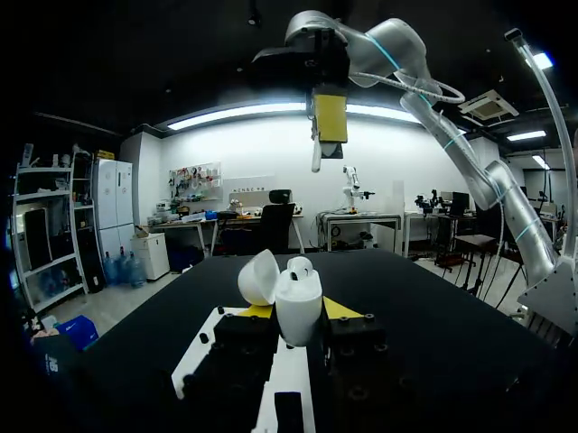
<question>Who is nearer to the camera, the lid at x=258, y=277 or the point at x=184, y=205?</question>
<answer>That would be the lid at x=258, y=277.</answer>
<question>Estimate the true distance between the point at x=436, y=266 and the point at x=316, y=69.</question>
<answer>The distance is about 2.94m.</answer>
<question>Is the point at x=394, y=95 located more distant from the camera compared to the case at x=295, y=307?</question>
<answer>Yes.</answer>
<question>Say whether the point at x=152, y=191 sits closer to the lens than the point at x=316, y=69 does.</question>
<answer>No.</answer>
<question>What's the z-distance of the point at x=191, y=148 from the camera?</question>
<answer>I'd estimate 2.93m.</answer>
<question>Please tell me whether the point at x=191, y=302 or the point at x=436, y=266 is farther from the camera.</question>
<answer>The point at x=436, y=266 is the farther one.</answer>
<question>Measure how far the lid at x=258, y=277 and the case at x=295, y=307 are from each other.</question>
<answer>It comes to 0.03m.</answer>
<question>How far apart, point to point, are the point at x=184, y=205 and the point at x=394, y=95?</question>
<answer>Roughly 4.21m.</answer>
